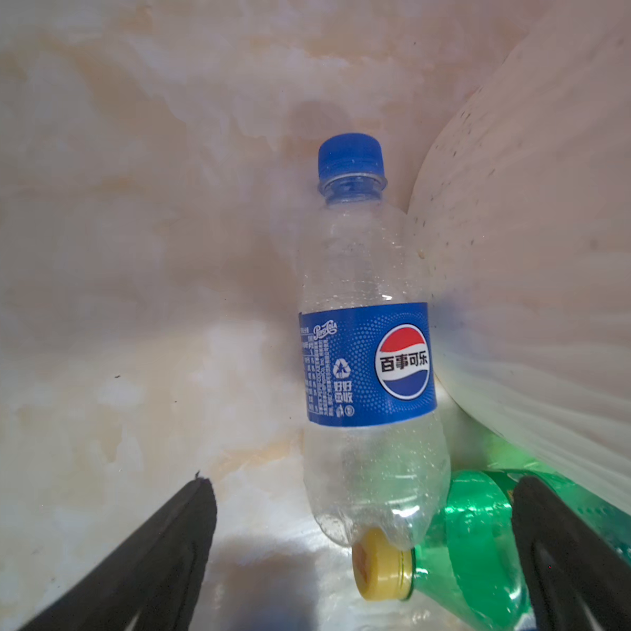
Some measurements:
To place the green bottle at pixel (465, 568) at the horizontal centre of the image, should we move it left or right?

Left

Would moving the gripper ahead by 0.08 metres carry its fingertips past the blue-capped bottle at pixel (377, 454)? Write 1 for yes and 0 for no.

1

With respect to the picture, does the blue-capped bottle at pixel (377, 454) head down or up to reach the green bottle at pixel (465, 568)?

Down

